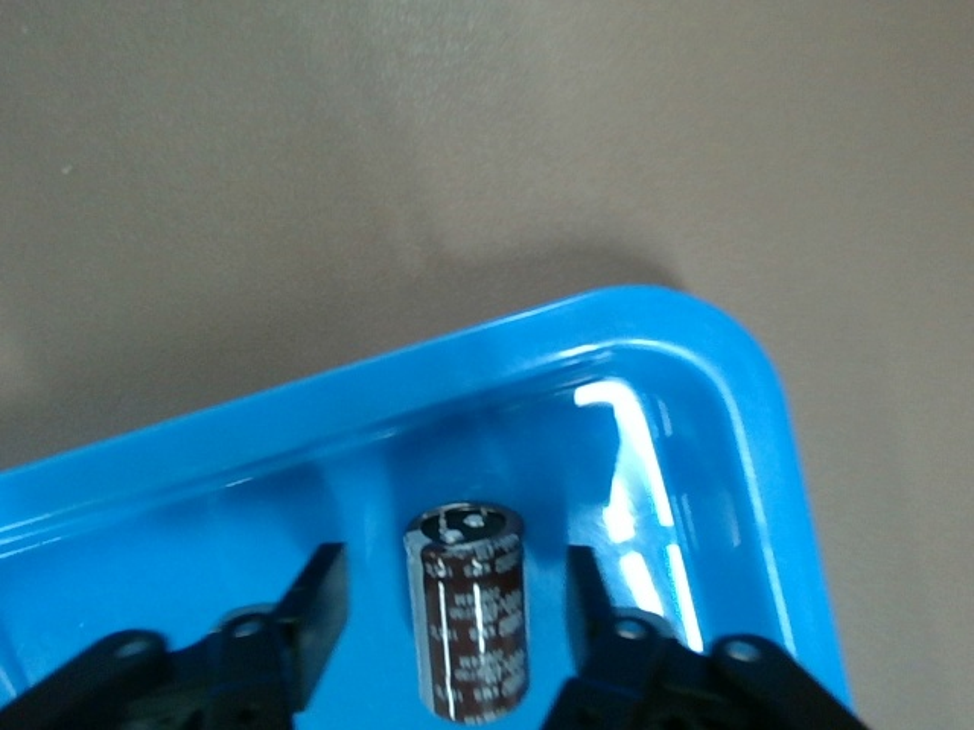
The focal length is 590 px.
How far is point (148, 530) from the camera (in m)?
0.161
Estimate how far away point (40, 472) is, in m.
0.127
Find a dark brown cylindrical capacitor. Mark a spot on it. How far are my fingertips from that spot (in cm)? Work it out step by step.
Where the fingertips would meet: pixel (454, 594), depth: about 16.4 cm
Dark brown cylindrical capacitor: pixel (464, 548), depth: about 13.7 cm
Forward = object depth - fingertip depth = 13.7 - 16.4 = -2.7 cm
Right of the fingertips: about 0.4 cm
Down from the fingertips: about -2.1 cm
Straight-line distance = sqrt(forward^2 + right^2 + down^2) = sqrt((-2.7)^2 + 0.4^2 + (-2.1)^2) = 3.4 cm
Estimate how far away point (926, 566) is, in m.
0.171
